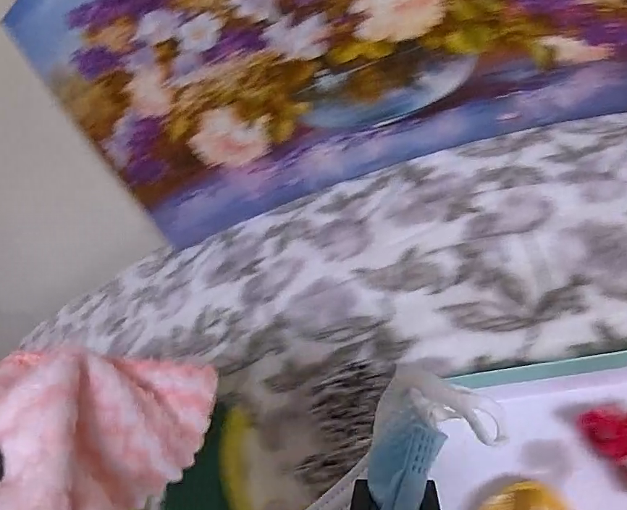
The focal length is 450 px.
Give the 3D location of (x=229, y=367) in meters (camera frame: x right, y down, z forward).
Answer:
(-0.069, 0.089, 0.351)

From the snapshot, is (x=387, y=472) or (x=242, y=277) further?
(x=242, y=277)

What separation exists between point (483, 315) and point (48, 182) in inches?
23.15

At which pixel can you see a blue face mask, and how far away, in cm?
(402, 467), 10.0 cm

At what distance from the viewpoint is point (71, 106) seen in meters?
0.437

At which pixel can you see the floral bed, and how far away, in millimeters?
[525,243], 289 millimeters

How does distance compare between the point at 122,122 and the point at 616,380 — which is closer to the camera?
the point at 616,380

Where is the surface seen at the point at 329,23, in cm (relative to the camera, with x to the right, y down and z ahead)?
(0.5, -20.7, 35.7)

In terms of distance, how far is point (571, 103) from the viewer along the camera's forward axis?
13.68 inches

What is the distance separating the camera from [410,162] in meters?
0.420

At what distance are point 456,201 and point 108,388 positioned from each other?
29.3 centimetres

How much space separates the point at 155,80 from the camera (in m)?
0.412

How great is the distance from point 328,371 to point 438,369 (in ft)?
0.264

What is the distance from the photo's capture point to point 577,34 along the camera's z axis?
0.308 meters

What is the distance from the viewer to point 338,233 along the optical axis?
401mm

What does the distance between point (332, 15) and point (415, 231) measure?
20.6 cm

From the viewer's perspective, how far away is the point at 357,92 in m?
0.393

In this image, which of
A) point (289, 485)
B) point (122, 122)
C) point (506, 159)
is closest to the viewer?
point (289, 485)

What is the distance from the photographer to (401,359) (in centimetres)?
27.8
